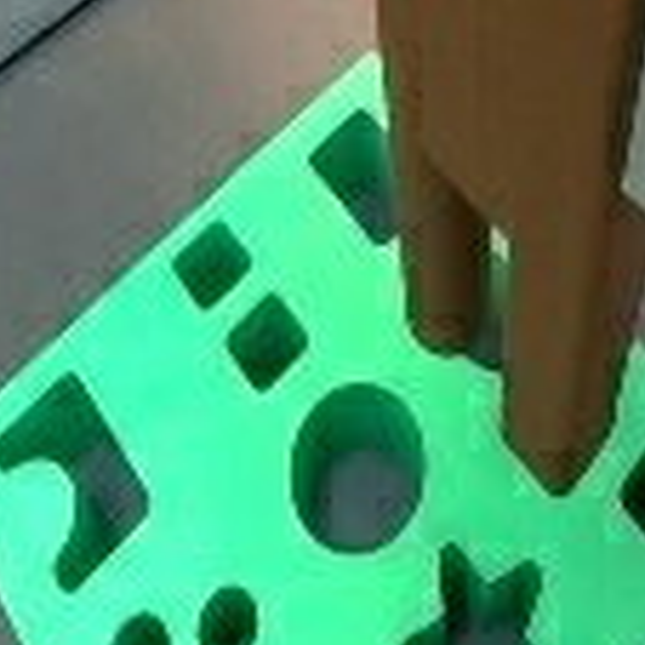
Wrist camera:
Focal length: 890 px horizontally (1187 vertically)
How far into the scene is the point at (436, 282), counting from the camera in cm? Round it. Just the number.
22
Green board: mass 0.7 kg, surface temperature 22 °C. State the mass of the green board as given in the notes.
0.7 kg
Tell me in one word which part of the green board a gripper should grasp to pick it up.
Edge
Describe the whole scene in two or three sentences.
A bright green board with variously shaped cutouts, including round, square and star-like ones, lies on a grey-brown surface. A brown, two-pronged object reaches down over it from the upper right.
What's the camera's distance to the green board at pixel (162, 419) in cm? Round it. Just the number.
38
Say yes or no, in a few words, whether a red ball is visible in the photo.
No, there is no red ball.
